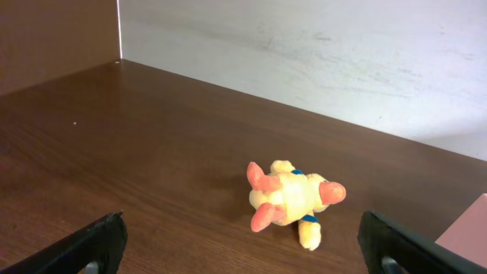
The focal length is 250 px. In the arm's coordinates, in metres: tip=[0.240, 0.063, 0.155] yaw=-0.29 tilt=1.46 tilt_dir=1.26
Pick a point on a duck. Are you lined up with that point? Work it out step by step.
Duck: at (289, 199)
Spot straight below the gripper: below the image
Gap right in the image ~ 0.075 m
Gap up in the image ~ 0.139 m
Image right, in the arm's axes = (cos(yaw), sin(yaw)) = (cos(-0.29), sin(-0.29)) = (0.958, -0.286)
Image up, in the arm's axes = (-sin(yaw), cos(yaw)) = (0.286, 0.958)
Move = gap right * image right + gap up * image up = 0.075 * (0.958, -0.286) + 0.139 * (0.286, 0.958) = (0.112, 0.112) m
Goal = tip + move = (0.240, 0.063) + (0.112, 0.112) = (0.352, 0.175) m
Length of the move = sqrt(0.112**2 + 0.112**2) = 0.158 m
Lined up (within 0.02 m)? 0.158 >= 0.02, so no
